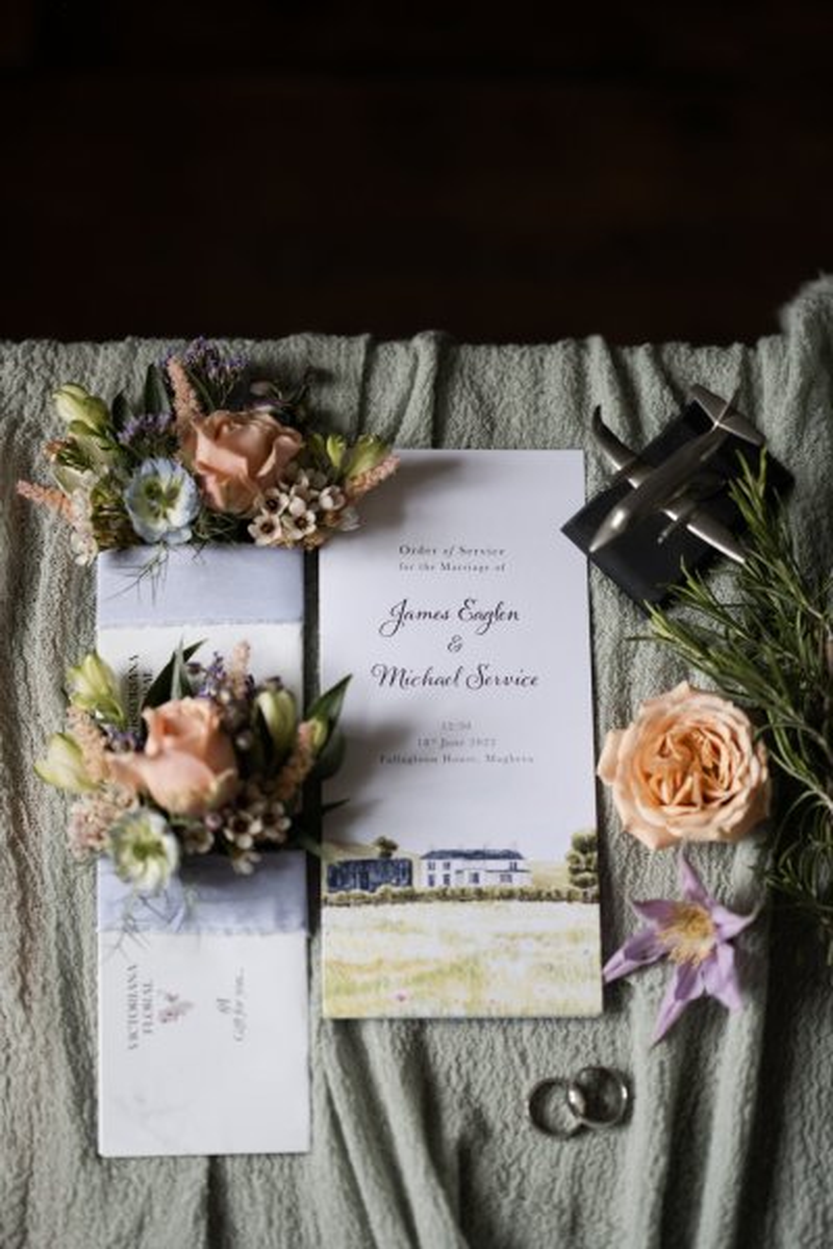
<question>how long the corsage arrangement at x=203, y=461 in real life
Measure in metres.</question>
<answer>0.136</answer>
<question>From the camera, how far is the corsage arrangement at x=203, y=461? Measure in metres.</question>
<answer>0.770</answer>
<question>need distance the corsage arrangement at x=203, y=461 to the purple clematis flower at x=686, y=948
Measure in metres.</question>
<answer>0.245</answer>
